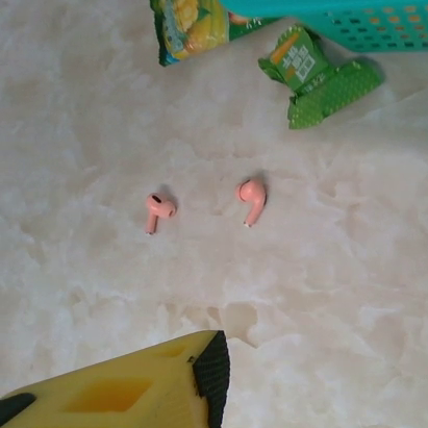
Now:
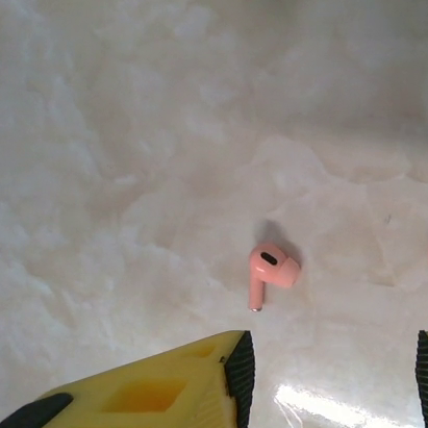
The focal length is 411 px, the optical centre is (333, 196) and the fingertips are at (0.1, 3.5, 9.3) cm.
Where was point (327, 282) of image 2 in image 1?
[189, 216]
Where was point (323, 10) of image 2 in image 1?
[202, 75]
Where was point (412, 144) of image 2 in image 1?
[236, 138]
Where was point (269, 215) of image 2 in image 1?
[165, 181]
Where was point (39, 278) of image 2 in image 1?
[27, 234]
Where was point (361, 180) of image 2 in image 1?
[211, 159]
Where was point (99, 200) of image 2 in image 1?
[74, 182]
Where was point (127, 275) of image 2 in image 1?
[82, 225]
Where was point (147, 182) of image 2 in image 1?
[103, 169]
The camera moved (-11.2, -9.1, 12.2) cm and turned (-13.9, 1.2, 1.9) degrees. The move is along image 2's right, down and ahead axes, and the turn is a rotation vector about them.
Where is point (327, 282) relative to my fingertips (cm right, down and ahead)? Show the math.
Match in image 1: (189, 216)
Lens distortion: small
With the camera's turn undone = (189, 216) rotated by (13.9, -1.2, -1.9) degrees = (176, 120)
Shift in y = 120 - 282 = -162 px
Pixels from centre = 120 - 196 = -76 px
Depth = (focal length * move down - pixels from centre * move ahead) / shift = (411 * (-9.1) - (-76) * 12.2) / (-162) = (-3740.1 - (-927.2)) / (-162) = -2812.9 / (-162) = 17.4 cm
Right of the camera = (x - centre x) * depth / focal length = (327 - 333) * 17.4 / 411 = -0.3 cm
Down from the camera = (y - centre y) * depth / focal length = (282 - 196) * 17.4 / 411 = 3.6 cm
Offset = (right, down, depth) - fingertips = (-0.3, 3.6, 17.4) - (0.1, 3.5, 9.3) = (-0.4, 0.1, 8.1) cm
Between the fingers? no
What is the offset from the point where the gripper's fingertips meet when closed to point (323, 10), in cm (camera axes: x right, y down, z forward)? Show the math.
Match in image 1: (202, 75)
Lens distortion: small
With the camera's turn undone = (202, 75) rotated by (13.9, -1.2, -1.9) degrees = (171, -40)
Shift in x = 171 - 323 = -152 px
Pixels from centre = 171 - 333 = -162 px
Depth = (focal length * move right - pixels from centre * move ahead) / shift = (411 * (-11.2) - (-162) * 12.2) / (-152) = (-4603.2 - (-1976.4)) / (-152) = -2626.8 / (-152) = 17.3 cm
Right of the camera = (x - centre x) * depth / focal length = (323 - 333) * 17.3 / 411 = -0.4 cm
Down from the camera = (y - centre y) * depth / focal length = (10 - 196) * 17.3 / 411 = -7.8 cm
Offset = (right, down, depth) - fingertips = (-0.4, -7.8, 17.3) - (0.1, 3.5, 9.3) = (-0.5, -11.3, 8.0) cm
Between the fingers? no
